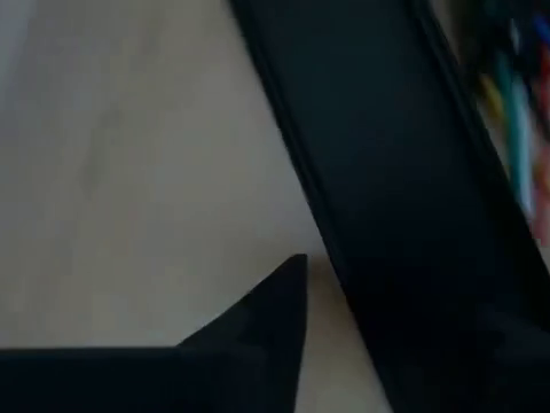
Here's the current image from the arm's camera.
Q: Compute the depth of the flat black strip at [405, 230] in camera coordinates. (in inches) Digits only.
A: 3.6
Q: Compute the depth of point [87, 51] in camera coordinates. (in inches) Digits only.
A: 4.3
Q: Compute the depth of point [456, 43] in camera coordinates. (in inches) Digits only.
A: 3.4
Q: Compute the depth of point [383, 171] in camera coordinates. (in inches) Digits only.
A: 3.7
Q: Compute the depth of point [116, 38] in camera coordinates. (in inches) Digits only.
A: 4.2
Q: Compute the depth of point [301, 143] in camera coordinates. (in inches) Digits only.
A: 3.9
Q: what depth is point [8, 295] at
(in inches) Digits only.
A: 4.8
